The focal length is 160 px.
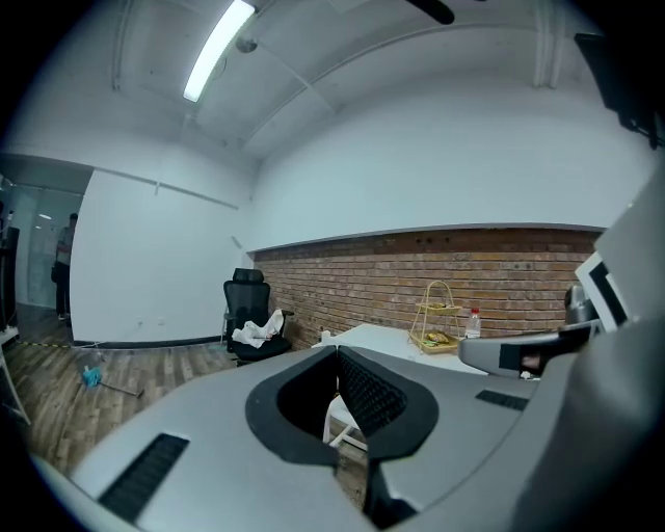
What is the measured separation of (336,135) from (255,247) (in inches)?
66.89

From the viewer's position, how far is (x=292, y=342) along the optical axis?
1622 mm

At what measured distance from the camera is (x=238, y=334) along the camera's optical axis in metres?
1.25

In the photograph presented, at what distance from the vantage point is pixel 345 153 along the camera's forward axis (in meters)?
1.25

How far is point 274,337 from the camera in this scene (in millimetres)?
1445

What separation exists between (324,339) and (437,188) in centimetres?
105.1

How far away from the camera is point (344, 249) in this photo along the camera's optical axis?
4.352 feet

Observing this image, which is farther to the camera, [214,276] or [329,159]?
[214,276]

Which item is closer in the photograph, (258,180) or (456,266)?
(456,266)

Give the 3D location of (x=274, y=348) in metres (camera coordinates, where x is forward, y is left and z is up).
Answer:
(1.246, 0.532, -0.693)

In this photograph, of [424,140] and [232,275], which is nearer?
[424,140]

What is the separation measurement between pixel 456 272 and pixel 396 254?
416 millimetres

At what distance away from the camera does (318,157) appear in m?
1.45

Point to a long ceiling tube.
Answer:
(217, 49)

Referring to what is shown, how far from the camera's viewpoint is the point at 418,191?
2.887 ft

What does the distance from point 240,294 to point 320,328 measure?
0.88 meters

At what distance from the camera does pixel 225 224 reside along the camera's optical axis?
2010 millimetres

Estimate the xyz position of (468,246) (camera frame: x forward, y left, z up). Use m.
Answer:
(0.797, -0.815, 0.142)
